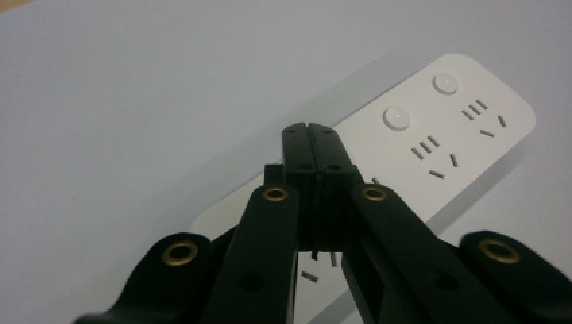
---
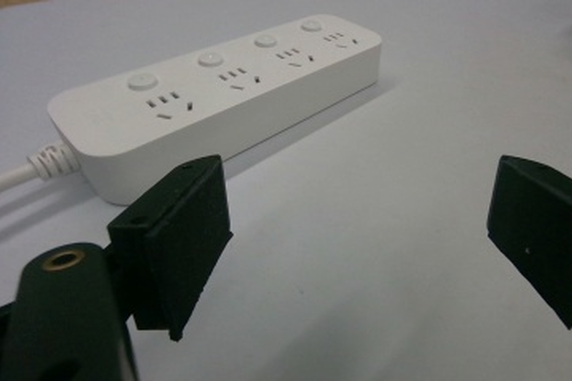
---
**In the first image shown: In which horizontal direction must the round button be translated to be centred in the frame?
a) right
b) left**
b

